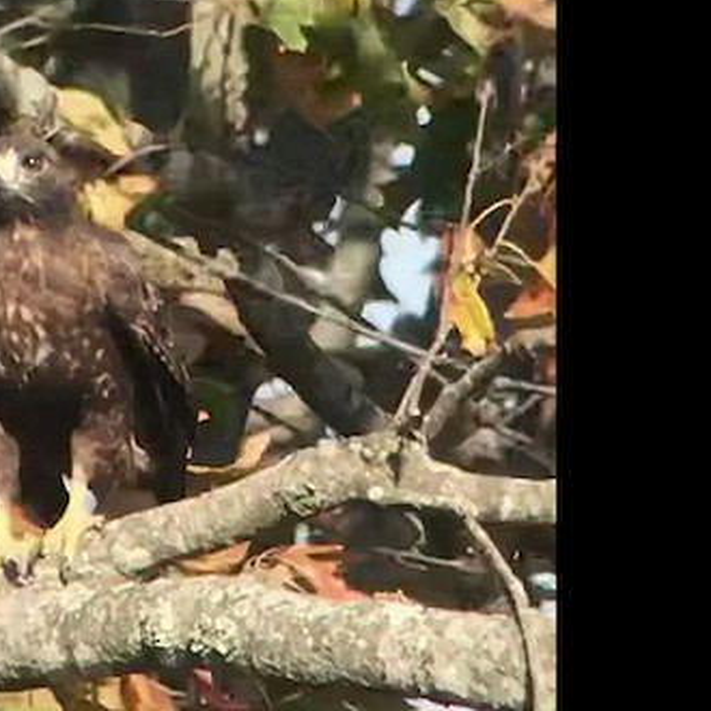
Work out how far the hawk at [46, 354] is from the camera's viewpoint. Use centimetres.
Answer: About 277.0cm from the camera.
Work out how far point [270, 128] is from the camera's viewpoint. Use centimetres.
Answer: About 276.7cm from the camera.
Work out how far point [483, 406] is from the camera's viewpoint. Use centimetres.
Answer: About 272.4cm from the camera.
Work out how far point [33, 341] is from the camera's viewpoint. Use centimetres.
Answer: About 277.0cm from the camera.
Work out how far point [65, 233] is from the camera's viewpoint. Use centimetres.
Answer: About 276.3cm from the camera.
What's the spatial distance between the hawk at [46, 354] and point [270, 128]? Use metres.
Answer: I get 0.317m.
